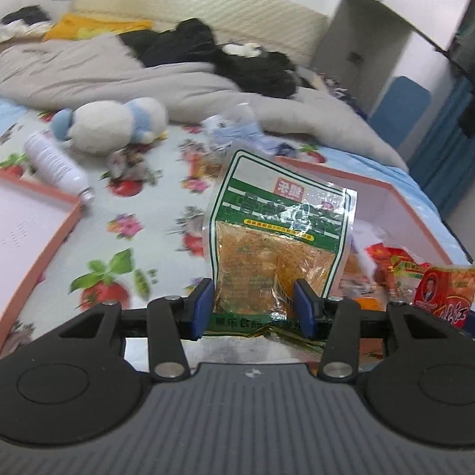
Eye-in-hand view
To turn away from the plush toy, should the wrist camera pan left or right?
right

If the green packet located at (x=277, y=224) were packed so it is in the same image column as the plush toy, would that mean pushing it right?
no

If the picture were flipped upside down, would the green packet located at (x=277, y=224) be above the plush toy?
yes

